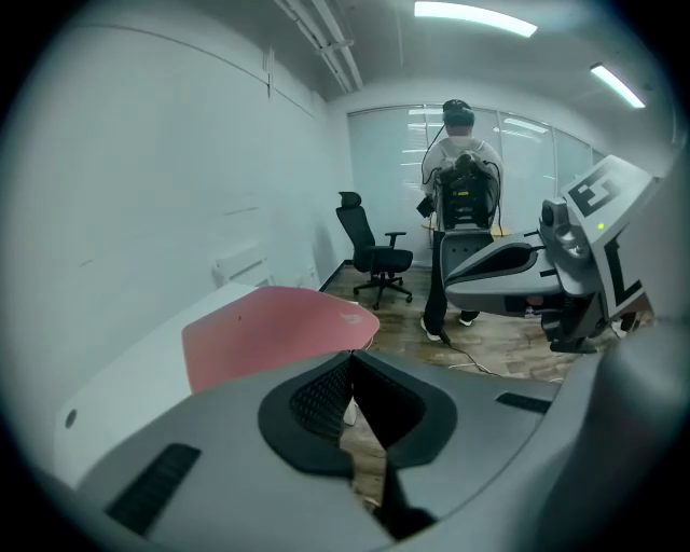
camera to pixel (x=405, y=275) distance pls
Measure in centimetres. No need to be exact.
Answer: Around 213 cm.
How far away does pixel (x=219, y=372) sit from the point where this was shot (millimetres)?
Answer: Around 232 mm.
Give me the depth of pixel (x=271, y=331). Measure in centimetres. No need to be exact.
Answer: Around 34 cm.
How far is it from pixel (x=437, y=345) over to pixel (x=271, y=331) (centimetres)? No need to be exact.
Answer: Around 120 cm.
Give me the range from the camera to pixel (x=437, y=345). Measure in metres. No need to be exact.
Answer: Around 1.07 m.
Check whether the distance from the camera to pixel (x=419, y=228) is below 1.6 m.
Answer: No.
